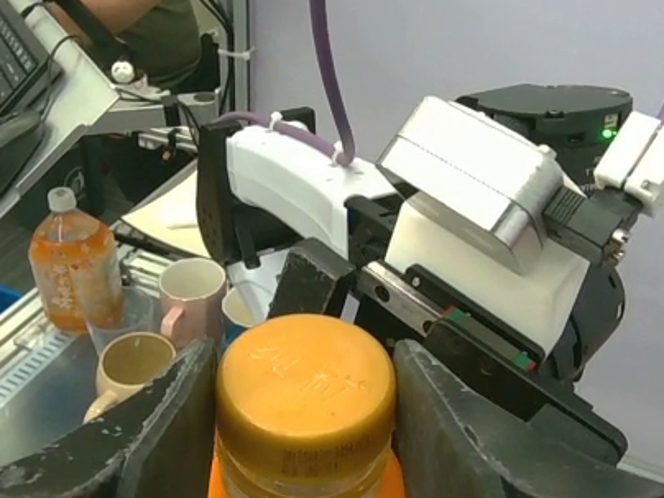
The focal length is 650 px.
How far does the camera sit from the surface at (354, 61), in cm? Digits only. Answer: 69.3
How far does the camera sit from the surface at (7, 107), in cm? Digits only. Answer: 58.2
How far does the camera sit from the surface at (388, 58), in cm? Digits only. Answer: 67.6
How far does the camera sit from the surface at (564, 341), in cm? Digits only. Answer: 24.3
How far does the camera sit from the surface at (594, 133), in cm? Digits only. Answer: 22.4
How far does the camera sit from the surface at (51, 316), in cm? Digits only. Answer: 84.2
